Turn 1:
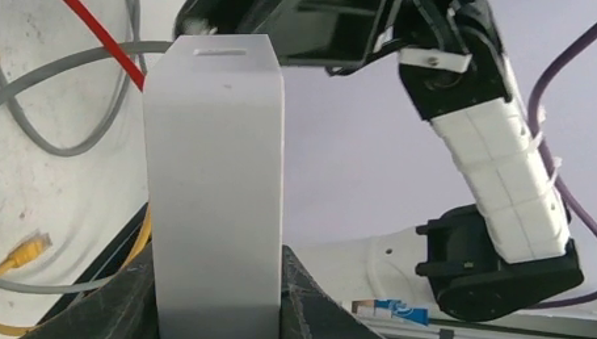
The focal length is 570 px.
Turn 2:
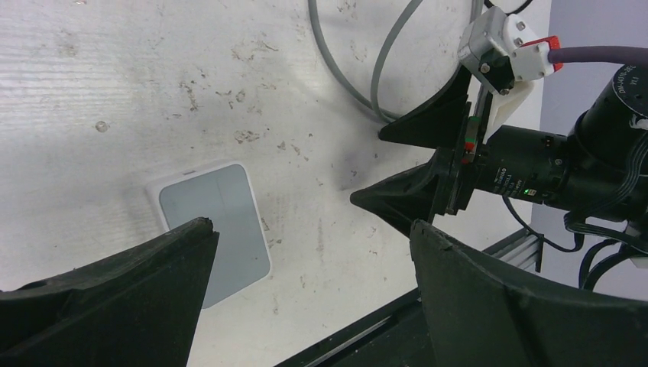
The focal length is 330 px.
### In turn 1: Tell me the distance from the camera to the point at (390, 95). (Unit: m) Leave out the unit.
0.841

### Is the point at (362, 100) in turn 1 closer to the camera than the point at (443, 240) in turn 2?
No.

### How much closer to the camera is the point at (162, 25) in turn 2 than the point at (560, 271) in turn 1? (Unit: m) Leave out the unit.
0.241

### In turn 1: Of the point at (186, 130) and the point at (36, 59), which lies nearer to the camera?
point at (186, 130)

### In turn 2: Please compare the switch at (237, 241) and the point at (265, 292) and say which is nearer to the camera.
switch at (237, 241)

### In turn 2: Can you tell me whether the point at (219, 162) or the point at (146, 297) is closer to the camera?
point at (146, 297)

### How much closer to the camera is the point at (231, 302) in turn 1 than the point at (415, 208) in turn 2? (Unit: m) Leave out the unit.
0.179

